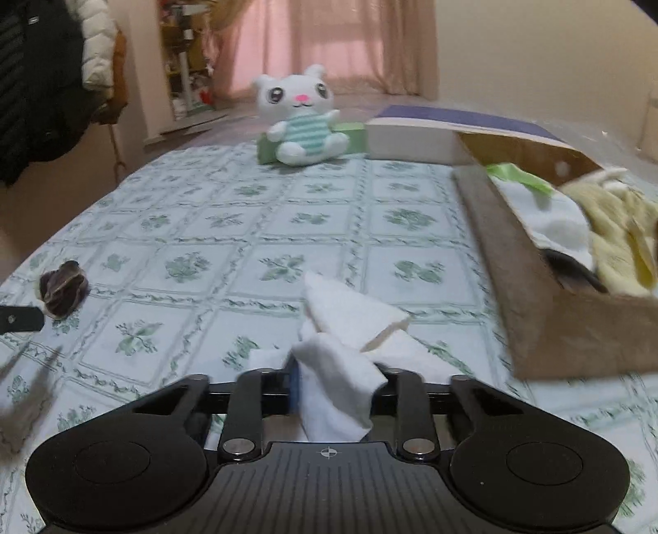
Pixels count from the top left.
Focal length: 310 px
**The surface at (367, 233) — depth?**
27.6 cm

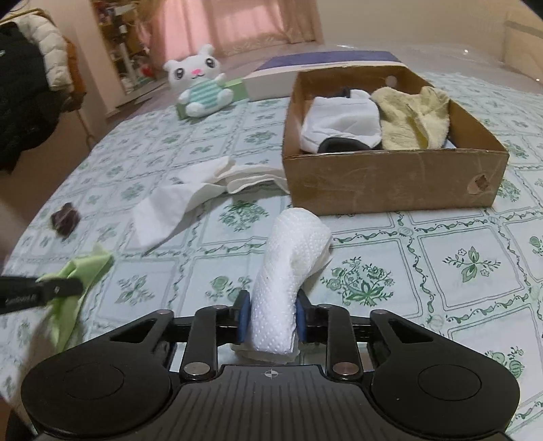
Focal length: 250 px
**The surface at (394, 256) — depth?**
18.2 cm

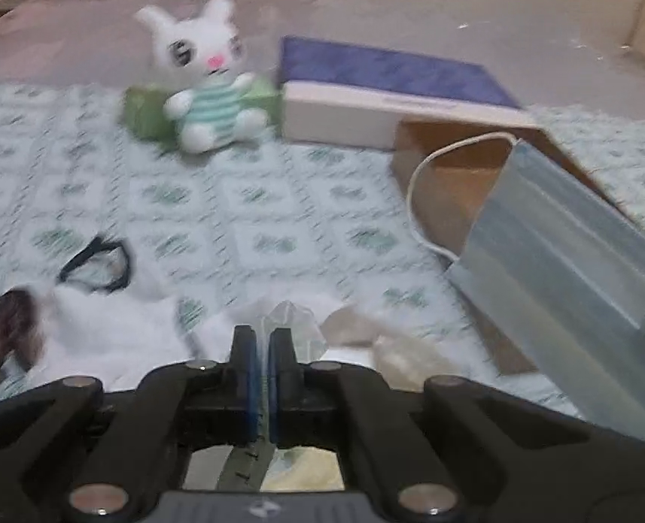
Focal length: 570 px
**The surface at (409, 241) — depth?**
56.3 cm

